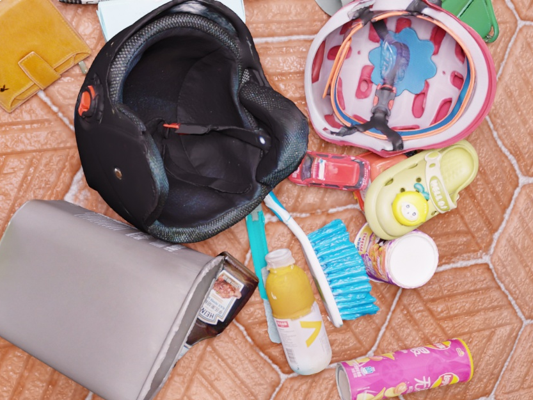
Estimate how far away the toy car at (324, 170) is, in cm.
82.3
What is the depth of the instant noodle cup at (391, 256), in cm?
87.7
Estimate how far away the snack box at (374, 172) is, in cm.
85.9
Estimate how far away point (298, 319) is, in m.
0.82
